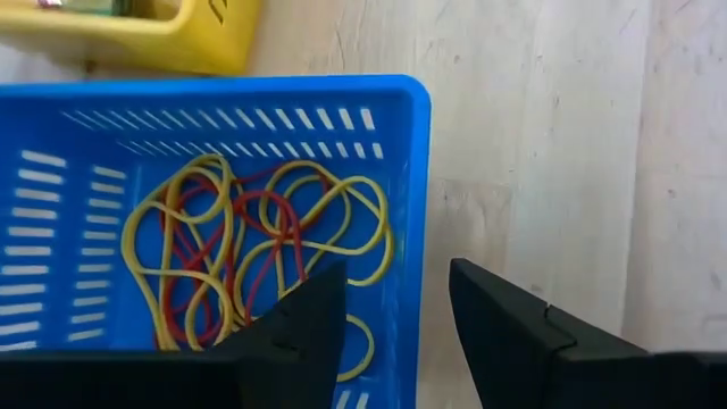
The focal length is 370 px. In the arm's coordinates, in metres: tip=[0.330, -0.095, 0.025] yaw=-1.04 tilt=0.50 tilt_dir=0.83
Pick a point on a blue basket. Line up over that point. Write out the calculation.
Blue basket: at (99, 138)
Going straight down, the gripper lands at: (400, 272)
Gap right in the picture ~ -0.130 m
Gap up in the picture ~ 0.055 m
Picture right, in the arm's axes = (cos(yaw), sin(yaw)) = (cos(-1.04), sin(-1.04)) = (0.506, -0.862)
Picture up, in the arm's axes = (-sin(yaw), cos(yaw)) = (0.862, 0.506)
Move = gap right * picture right + gap up * picture up = -0.130 * (0.506, -0.862) + 0.055 * (0.862, 0.506) = (-0.018, 0.140) m
Target = tip + move = (0.330, -0.095) + (-0.018, 0.140) = (0.312, 0.045) m
Distance to move = sqrt((-0.018)**2 + 0.140**2) = 0.141 m
Lined up to begin with (within 0.02 m)? 0.141 >= 0.02, so no
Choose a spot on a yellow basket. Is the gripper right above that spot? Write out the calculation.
Yellow basket: at (198, 41)
Going straight down, the gripper lands at: (400, 272)
Gap right in the picture ~ -0.071 m
Gap up in the picture ~ 0.081 m
Picture right, in the arm's axes = (cos(yaw), sin(yaw)) = (cos(-1.04), sin(-1.04)) = (0.506, -0.862)
Picture up, in the arm's axes = (-sin(yaw), cos(yaw)) = (0.862, 0.506)
Move = gap right * picture right + gap up * picture up = -0.071 * (0.506, -0.862) + 0.081 * (0.862, 0.506) = (0.034, 0.102) m
Target = tip + move = (0.330, -0.095) + (0.034, 0.102) = (0.364, 0.007) m
Distance to move = sqrt(0.034**2 + 0.102**2) = 0.108 m
Lined up (within 0.02 m)? 0.108 >= 0.02, so no
